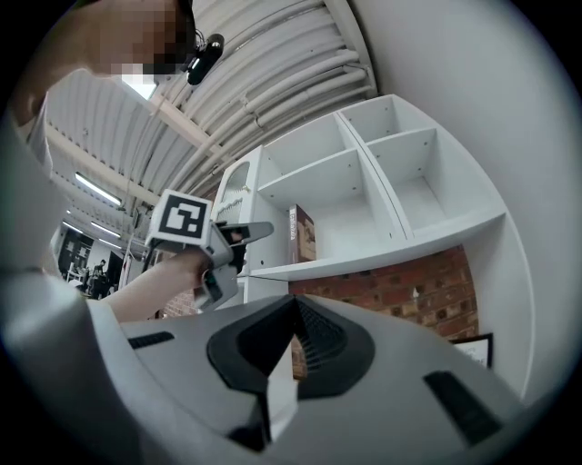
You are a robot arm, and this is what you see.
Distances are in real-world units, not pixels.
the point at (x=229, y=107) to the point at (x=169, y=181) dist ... 180.2 cm.
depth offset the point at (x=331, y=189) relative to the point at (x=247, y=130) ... -54.0 cm.
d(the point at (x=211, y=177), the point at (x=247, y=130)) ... 83.8 cm.
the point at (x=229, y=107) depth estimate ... 112.1 cm.
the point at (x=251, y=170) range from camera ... 58.0 cm.
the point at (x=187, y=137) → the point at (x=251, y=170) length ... 143.3 cm.
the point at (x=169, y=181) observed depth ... 191.1 cm.
